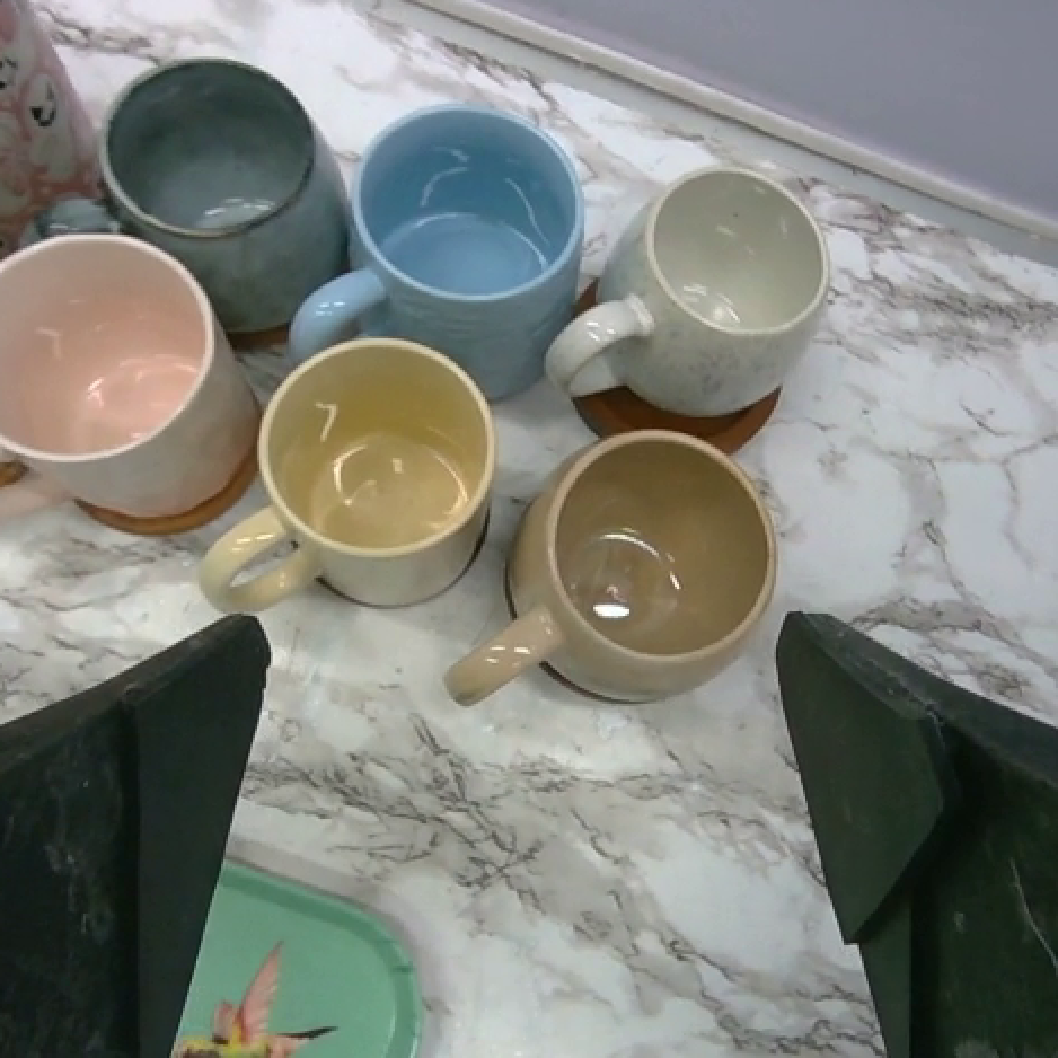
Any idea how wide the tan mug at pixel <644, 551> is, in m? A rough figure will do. ~0.09 m
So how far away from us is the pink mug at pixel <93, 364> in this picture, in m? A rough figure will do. ~0.35 m
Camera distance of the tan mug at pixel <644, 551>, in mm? ~391 mm
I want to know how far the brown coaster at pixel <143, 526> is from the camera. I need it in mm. ~381 mm
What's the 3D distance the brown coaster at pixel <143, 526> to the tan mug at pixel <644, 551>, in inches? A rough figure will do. ~9 in
